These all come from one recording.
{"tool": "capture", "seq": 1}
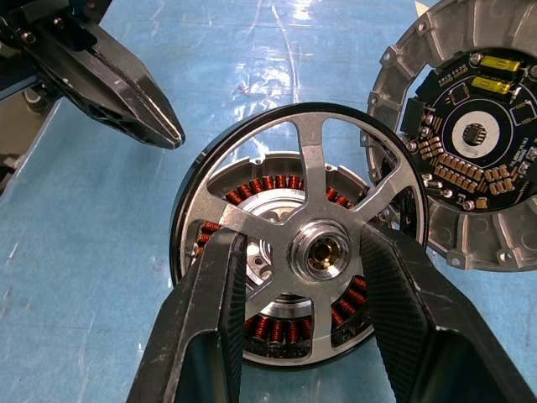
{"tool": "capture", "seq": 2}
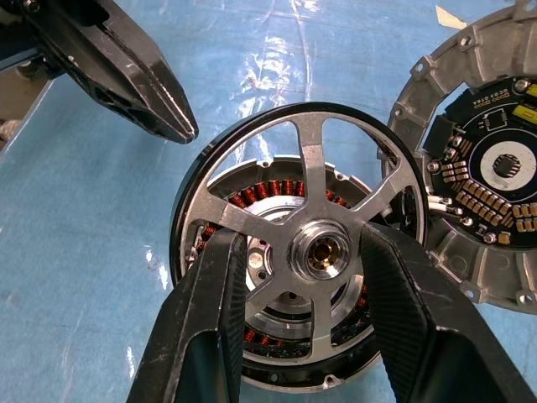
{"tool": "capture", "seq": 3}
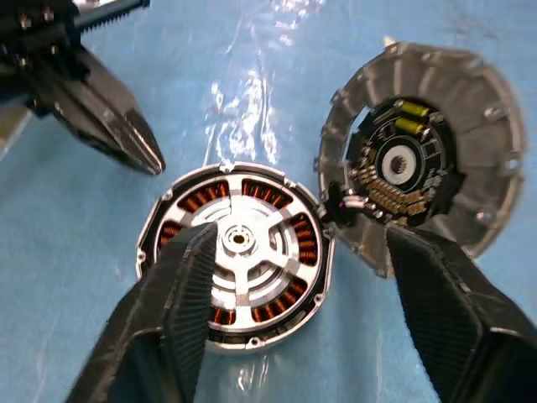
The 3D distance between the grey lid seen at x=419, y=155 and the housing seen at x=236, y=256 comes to 0.095 m.
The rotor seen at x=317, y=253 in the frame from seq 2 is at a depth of 0.096 m.
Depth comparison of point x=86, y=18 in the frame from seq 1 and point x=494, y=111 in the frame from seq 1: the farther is point x=86, y=18 in the frame from seq 1.
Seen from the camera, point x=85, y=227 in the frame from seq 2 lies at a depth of 0.170 m.
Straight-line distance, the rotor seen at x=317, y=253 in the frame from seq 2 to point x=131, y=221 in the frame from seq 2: 0.115 m.
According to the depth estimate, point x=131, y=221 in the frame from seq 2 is 0.173 m from the camera.
